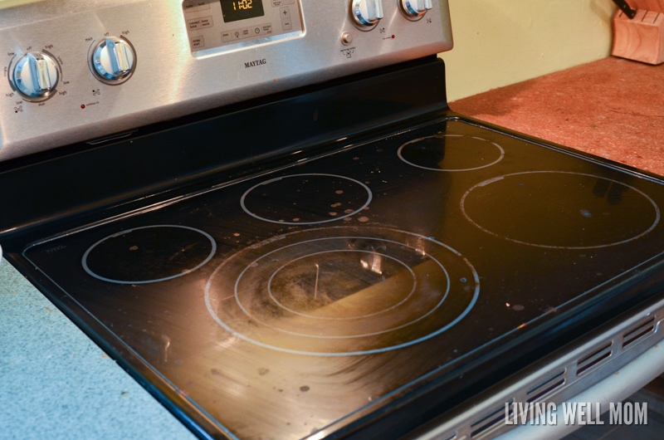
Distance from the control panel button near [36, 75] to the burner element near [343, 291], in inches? 16.5 inches
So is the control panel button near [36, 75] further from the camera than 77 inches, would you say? No
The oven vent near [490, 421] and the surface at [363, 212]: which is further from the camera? The surface at [363, 212]
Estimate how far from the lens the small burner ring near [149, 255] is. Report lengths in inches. 46.0 inches
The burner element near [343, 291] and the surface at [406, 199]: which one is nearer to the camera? The burner element near [343, 291]
